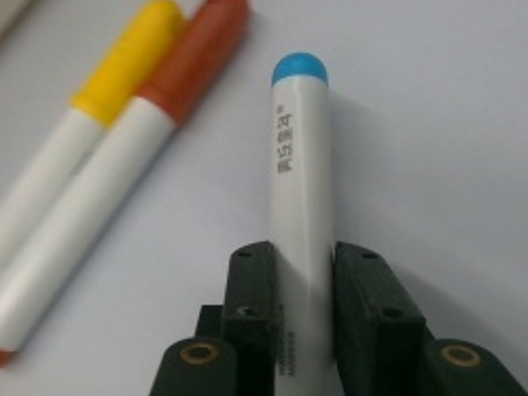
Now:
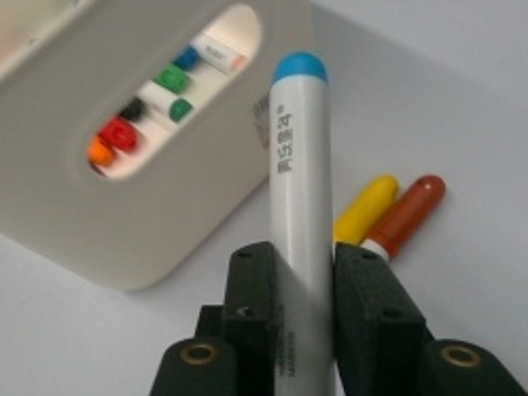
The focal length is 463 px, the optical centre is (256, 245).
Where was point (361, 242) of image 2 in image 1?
[125, 104]
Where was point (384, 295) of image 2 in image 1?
on the gripper
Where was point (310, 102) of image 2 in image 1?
moved
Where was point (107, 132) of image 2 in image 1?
out of view
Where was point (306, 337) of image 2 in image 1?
moved
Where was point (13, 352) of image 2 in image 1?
out of view
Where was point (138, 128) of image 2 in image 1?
out of view
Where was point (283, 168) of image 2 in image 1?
moved
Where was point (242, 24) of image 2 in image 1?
out of view
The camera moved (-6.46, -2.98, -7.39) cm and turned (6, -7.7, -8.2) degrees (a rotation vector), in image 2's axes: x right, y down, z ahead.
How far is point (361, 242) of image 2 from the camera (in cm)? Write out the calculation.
Match in image 1: (125, 104)
Lens distortion: small
Corrected for the turn = (125, 104) rotated by (-6, 7.7, 8.2) degrees = (209, 146)
Shift in x = 209 − 361 = -152 px
Pixels from centre = 209 − 256 = -47 px
Depth = (focal length × move right − pixels from centre × move ahead) ÷ shift = (463 × (-6.46) − (-47) × (-7.39)) ÷ (-152) = (-2990.98 − 347.33) ÷ (-152) = -3338.31 ÷ (-152) = 22.0 cm
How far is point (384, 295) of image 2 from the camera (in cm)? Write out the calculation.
Match in image 1: it moves with the camera, so can't triangulate
Depth ≈ 7.7 cm
